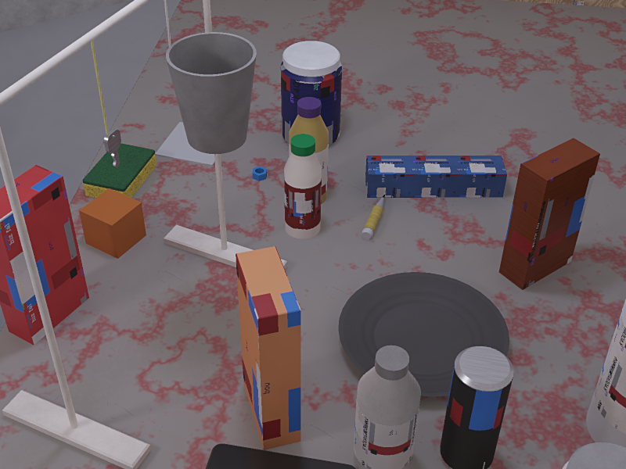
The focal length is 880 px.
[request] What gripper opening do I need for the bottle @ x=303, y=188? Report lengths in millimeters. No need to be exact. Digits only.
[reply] 45
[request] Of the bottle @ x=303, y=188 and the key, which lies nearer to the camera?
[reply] key
